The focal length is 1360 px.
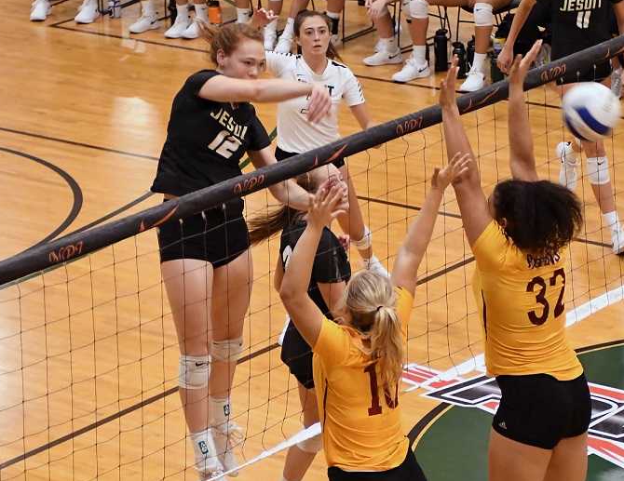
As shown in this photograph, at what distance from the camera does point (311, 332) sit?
4.79 meters

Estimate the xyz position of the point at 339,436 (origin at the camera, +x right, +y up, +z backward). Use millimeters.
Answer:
(98, -701, -4861)

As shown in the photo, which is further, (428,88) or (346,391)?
(428,88)

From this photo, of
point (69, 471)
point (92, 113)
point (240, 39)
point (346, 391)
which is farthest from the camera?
point (92, 113)

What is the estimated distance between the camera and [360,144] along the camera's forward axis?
582 centimetres

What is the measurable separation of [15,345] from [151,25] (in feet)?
25.9

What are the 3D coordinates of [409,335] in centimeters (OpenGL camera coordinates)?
(60, -58, -836)

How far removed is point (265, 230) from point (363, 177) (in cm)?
455

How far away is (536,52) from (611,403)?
96.9 inches

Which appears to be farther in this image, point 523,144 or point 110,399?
point 110,399

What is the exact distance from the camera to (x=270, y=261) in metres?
9.44

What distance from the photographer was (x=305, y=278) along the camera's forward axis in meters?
4.84

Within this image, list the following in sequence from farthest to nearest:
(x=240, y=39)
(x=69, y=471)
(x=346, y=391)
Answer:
1. (x=69, y=471)
2. (x=240, y=39)
3. (x=346, y=391)

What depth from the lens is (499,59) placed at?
10.3 metres

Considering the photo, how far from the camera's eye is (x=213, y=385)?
254 inches

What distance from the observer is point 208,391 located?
6.24 meters

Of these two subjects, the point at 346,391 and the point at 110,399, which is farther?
the point at 110,399

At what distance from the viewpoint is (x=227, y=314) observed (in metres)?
6.25

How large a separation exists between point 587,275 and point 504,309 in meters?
4.10

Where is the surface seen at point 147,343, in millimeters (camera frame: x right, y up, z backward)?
(-1002, -630, -8317)

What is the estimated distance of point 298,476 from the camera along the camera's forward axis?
248 inches

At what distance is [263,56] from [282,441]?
2.24m

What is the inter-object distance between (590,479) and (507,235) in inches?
83.4
